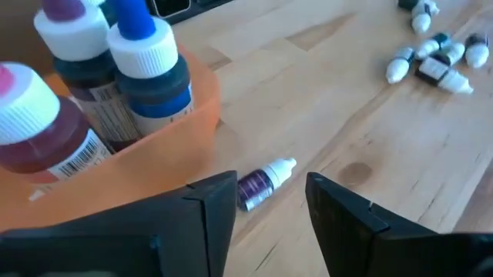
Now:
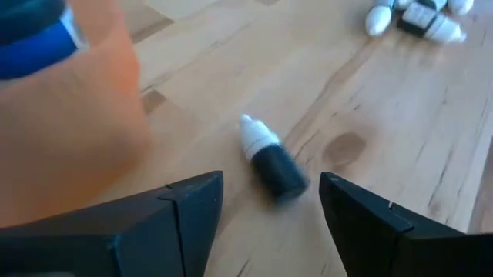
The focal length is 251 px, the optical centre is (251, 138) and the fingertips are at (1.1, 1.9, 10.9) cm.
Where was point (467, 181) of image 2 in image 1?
[453, 207]
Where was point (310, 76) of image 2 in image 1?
[334, 114]
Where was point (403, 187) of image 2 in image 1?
[398, 207]
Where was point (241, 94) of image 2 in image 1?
[279, 124]
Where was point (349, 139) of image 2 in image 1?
[360, 167]
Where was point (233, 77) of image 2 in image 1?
[273, 110]
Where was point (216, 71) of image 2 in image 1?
[262, 104]
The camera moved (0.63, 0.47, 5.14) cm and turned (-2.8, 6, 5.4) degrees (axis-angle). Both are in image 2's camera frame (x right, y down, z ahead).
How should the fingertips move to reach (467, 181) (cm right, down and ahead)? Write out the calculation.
In image 1: (453, 207)
Lens distortion: small
Without the rotation = (453, 207) rotated by (2.8, -6, -5.4) degrees = (416, 173)
Shift in x = 416 − 467 = -51 px
Pixels from centre = 416 − 251 = 165 px
Depth = (focal length × move right − pixels from centre × move ahead) / shift = (251 × 0.63 − 165 × 5.14) / (-51) = (158.13 − 848.1) / (-51) = -689.97 / (-51) = 13.5 cm
Right of the camera ≈ 11.8 cm
Down from the camera ≈ 2.3 cm
Offset = (right, down, depth) − fingertips = (11.8, 2.3, 13.5) − (1.1, 1.9, 10.9) = (10.7, 0.4, 2.6) cm
Between the fingers? no
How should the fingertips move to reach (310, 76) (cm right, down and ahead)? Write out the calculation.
In image 1: (334, 114)
Lens distortion: small
Without the rotation = (334, 114) rotated by (2.8, -6, -5.4) degrees = (303, 96)
Shift in y = 96 − 76 = 20 px
Pixels from centre = 96 − 138 = -42 px
Depth = (focal length × move down − pixels from centre × move ahead) / shift = (251 × 0.47 − (-42) × 5.14) / 20 = (117.97 − (-215.88)) / 20 = 333.85 / 20 = 16.7 cm
Right of the camera = (x − centre x) × depth / focal length = (310 − 251) × 16.7 / 251 = 3.9 cm
Down from the camera = (y − centre y) × depth / focal length = (76 − 138) × 16.7 / 251 = -4.1 cm
Offset = (right, down, depth) − fingertips = (3.9, -4.1, 16.7) − (1.1, 1.9, 10.9) = (2.8, -6.0, 5.8) cm
Between the fingers? no
